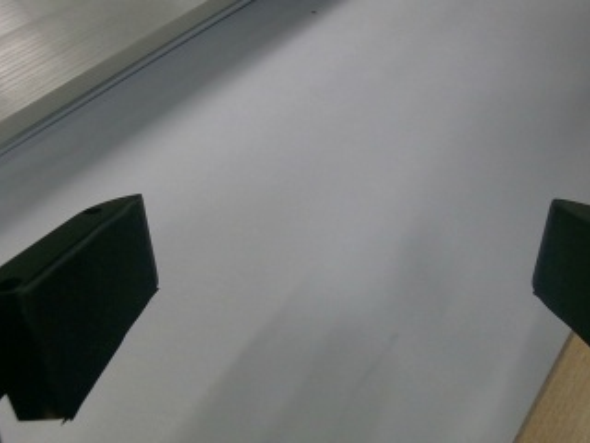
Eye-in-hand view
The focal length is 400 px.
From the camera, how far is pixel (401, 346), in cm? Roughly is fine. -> 13 cm
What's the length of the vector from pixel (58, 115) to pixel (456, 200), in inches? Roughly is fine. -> 8 in
